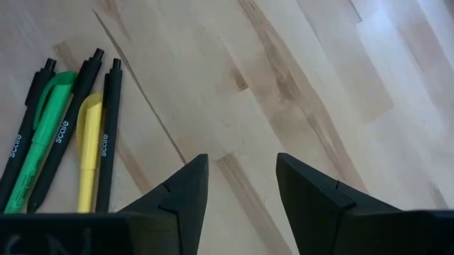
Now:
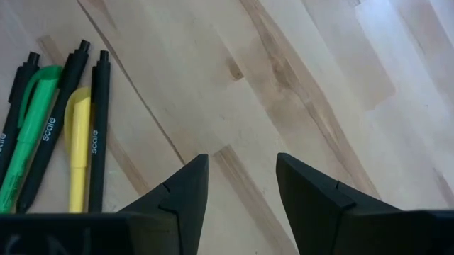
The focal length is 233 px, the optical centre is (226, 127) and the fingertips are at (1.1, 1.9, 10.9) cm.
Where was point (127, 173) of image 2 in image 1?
[133, 176]
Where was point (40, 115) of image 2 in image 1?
[54, 119]
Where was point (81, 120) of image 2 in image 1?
[93, 124]
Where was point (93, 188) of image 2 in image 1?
[101, 189]
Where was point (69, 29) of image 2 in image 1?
[85, 37]
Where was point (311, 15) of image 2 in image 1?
[315, 31]
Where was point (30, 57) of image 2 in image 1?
[47, 63]
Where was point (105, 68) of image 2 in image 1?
[117, 75]
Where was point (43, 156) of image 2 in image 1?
[55, 157]
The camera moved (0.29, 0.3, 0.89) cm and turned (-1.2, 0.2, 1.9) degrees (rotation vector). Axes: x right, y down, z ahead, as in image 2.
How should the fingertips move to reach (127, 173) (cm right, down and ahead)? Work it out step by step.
Same point in image 1: (133, 176)
Lens distortion: small
Without the rotation = (133, 176) rotated by (1.2, -0.2, -1.9) degrees = (134, 174)
Parallax in x = 134 − 127 = 7 px, too small to triangulate
Depth by eye ≈ 19.1 cm
Right of the camera ≈ -8.2 cm
Down from the camera ≈ 3.9 cm
Offset = (right, down, depth) − fingertips = (-8.2, 3.9, 19.1) − (1.1, 1.9, 10.9) = (-9.3, 2.0, 8.2) cm
Between the fingers? no
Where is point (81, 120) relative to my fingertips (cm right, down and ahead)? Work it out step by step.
Same point in image 1: (93, 124)
Lens distortion: small
Without the rotation = (93, 124) rotated by (1.2, -0.2, -1.9) degrees = (92, 124)
Parallax in x = 92 − 81 = 11 px
Pixels from centre = 92 − 226 = -134 px
Depth = (focal length × move right − pixels from centre × move ahead) / parallax = (233 × 0.29 − (-134) × 0.89) / 11 = (67.57 − (-119.26)) / 11 = 186.83 / 11 = 17.0 cm
Right of the camera = (x − centre x) × depth / focal length = (81 − 226) × 17.0 / 233 = -10.6 cm
Down from the camera = (y − centre y) × depth / focal length = (120 − 127) × 17.0 / 233 = -0.5 cm
Offset = (right, down, depth) − fingertips = (-10.6, -0.5, 17.0) − (1.1, 1.9, 10.9) = (-11.7, -2.4, 6.1) cm
Between the fingers? no
